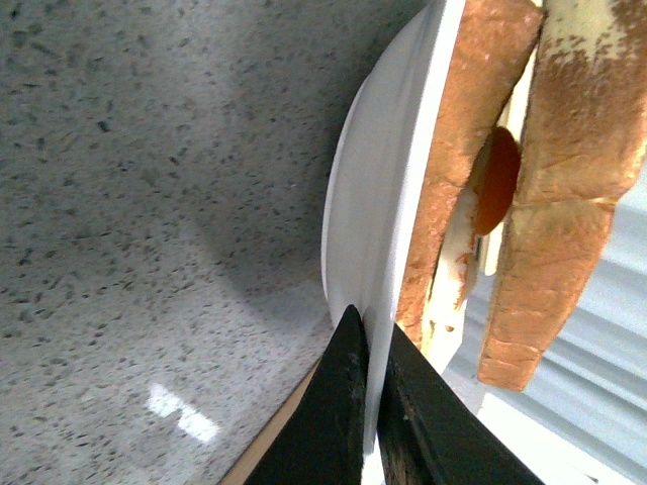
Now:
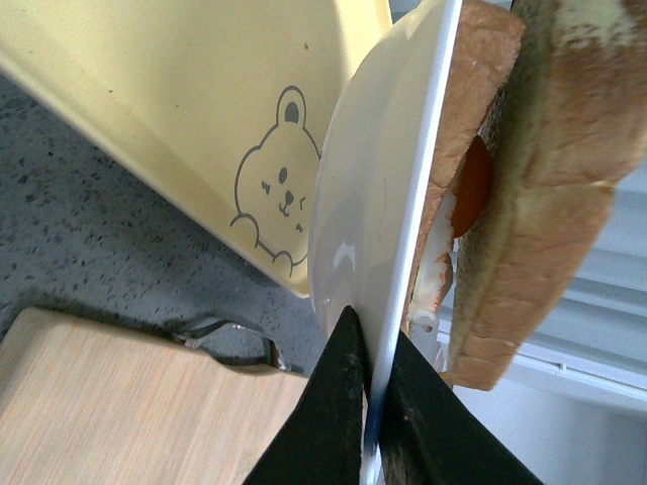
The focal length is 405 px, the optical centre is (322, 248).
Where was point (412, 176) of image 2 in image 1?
moved
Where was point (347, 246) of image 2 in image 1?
moved
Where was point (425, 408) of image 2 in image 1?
on the gripper
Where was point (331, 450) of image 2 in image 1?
on the gripper
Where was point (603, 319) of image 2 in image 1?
out of view
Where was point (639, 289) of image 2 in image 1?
out of view
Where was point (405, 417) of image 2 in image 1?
on the gripper
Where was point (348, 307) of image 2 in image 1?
on the gripper
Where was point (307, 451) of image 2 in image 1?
on the gripper
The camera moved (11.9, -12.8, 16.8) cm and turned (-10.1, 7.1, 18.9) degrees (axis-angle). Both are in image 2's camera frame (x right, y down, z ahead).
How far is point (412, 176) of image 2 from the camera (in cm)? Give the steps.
Same point in image 1: it moved, so can't triangulate
Depth by eye ≈ 7.2 cm
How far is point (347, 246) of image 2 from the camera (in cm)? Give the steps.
Same point in image 1: it moved, so can't triangulate
Depth by eye ≈ 10.0 cm
